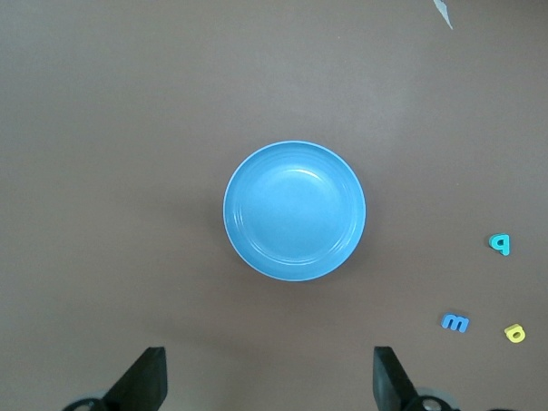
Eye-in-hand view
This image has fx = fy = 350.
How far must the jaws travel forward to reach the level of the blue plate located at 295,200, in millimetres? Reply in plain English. The remaining forward travel before the fingers are even with the blue plate located at 295,200 is 343 mm.
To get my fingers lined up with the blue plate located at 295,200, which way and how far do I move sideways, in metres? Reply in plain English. The TCP must translate sideways to align with the blue plate located at 295,200, by 0.013 m to the right.
